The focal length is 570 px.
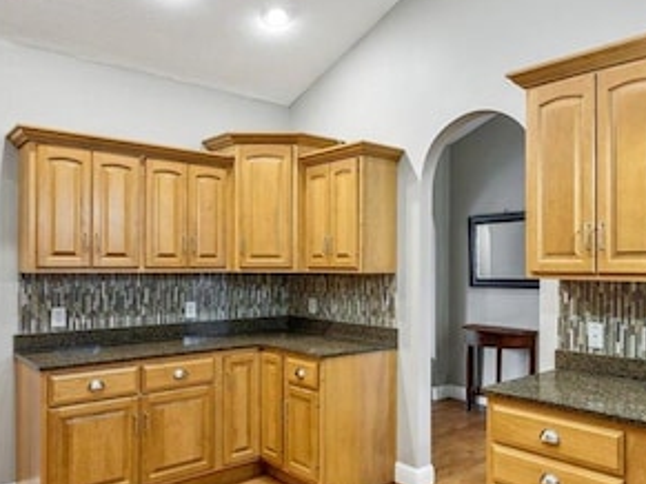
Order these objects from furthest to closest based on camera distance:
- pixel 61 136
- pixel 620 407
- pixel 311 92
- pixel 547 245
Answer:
pixel 311 92 → pixel 61 136 → pixel 547 245 → pixel 620 407

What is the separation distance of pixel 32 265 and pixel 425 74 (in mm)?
2587

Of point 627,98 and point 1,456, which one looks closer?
point 627,98

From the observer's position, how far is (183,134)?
4.36 metres

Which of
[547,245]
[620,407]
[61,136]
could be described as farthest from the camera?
[61,136]

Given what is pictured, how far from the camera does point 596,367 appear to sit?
2577 millimetres

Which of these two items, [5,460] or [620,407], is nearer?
[620,407]

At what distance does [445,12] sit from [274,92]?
5.37 feet

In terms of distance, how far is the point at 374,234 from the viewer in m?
3.63

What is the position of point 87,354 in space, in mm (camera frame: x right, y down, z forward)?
(-1335, 660, 3507)

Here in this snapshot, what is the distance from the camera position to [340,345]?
12.5 feet

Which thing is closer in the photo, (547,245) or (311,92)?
(547,245)

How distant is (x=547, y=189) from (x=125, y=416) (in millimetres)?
2615

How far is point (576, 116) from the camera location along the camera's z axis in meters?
2.36

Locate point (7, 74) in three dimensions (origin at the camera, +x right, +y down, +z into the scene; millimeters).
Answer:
(-1846, -994, 3741)

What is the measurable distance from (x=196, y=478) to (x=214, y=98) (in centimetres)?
270

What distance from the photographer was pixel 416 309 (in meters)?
3.64

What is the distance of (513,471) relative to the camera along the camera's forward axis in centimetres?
221

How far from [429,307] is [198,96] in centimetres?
233

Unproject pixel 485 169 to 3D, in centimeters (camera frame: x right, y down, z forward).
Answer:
(165, -72, 557)

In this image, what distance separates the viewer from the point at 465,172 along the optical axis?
5779 mm

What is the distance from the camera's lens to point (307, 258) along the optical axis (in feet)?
13.1

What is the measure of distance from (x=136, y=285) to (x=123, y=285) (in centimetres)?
9
